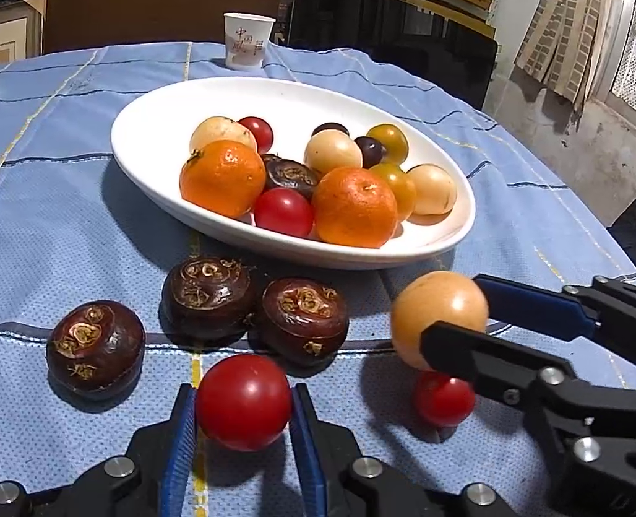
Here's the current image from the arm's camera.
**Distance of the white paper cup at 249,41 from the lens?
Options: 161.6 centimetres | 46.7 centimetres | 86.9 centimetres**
46.7 centimetres

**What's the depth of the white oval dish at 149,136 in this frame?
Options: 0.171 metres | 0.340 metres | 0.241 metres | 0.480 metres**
0.241 metres

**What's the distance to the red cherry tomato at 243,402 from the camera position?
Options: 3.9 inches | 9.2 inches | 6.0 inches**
3.9 inches

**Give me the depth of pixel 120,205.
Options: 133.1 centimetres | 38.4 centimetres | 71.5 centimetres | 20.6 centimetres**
20.6 centimetres

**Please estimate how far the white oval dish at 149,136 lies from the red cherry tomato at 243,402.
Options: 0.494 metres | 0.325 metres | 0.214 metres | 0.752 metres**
0.214 metres

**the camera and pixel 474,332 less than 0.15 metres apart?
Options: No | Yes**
Yes

